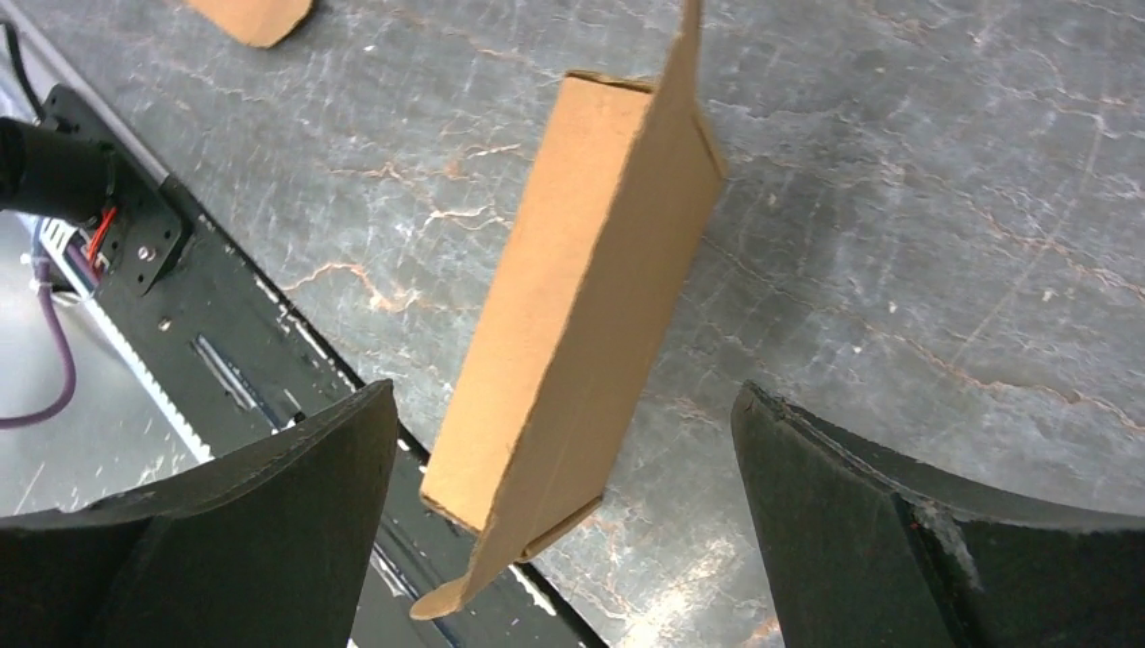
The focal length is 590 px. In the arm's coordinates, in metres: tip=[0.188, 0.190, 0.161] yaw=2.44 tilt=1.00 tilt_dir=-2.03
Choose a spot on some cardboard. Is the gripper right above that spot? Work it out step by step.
Cardboard: at (570, 398)
Where the gripper would land: (672, 379)
Gap right in the picture ~ -0.016 m
Gap up in the picture ~ -0.004 m
Picture right, in the arm's axes = (cos(yaw), sin(yaw)) = (cos(2.44), sin(2.44)) = (-0.764, 0.645)
Picture up, in the arm's axes = (-sin(yaw), cos(yaw)) = (-0.645, -0.764)
Move = gap right * picture right + gap up * picture up = -0.016 * (-0.764, 0.645) + (-0.004) * (-0.645, -0.764) = (0.015, -0.007) m
Goal = tip + move = (0.188, 0.190) + (0.015, -0.007) = (0.203, 0.183) m
Length of the move = sqrt(0.015**2 + (-0.007)**2) = 0.017 m
Lined up (within 0.02 m)? 0.017 < 0.02, so yes
